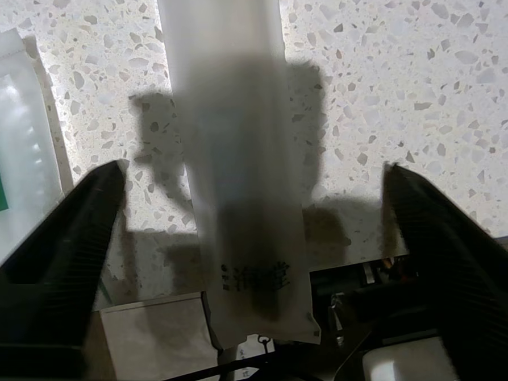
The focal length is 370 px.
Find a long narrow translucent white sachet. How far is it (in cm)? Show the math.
Position in the image: (237, 173)
Endpoints: (186, 172), (296, 154)
Size in the image = sqrt((296 - 186)^2 + (172 - 154)^2) = 111 px
Physical size: about 3.7 cm
Depth = focal length * physical size / size in the image = 370 * 3.7 / 111 = 12.3 cm
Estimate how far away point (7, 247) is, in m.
0.12
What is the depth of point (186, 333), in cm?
105.0
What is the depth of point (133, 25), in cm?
12.2
